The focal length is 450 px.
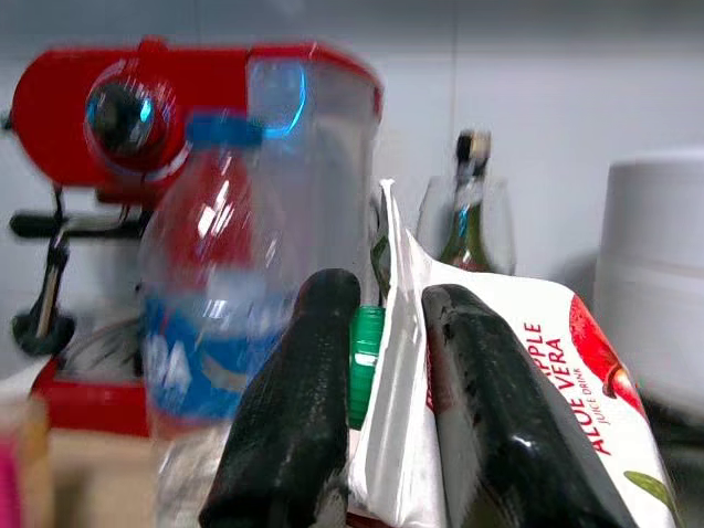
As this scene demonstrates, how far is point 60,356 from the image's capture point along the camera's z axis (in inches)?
14.65

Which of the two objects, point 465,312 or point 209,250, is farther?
point 209,250

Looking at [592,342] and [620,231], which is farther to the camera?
[620,231]

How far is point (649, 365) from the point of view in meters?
0.280

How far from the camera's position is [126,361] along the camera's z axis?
36.6cm

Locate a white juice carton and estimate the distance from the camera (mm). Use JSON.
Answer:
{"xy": [591, 394], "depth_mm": 117}

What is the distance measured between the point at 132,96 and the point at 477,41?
32.4 centimetres

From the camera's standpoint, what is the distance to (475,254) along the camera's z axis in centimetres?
39.5

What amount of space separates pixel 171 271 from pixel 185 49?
0.172 metres

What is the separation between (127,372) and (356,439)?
33.7 centimetres

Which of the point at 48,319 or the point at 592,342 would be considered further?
the point at 48,319

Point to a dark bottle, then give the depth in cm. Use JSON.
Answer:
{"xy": [469, 210], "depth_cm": 40.3}

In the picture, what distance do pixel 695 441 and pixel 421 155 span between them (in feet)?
1.044

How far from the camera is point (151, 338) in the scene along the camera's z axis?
0.169 m

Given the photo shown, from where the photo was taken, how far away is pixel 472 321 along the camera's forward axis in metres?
0.078

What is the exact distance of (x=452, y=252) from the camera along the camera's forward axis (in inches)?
15.70

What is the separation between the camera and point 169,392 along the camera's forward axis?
168 mm

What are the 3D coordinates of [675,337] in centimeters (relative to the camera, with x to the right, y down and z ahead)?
(19.8, 4.5, 27.0)

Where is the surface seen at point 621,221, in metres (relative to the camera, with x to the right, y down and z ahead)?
(0.188, -0.030, 0.307)
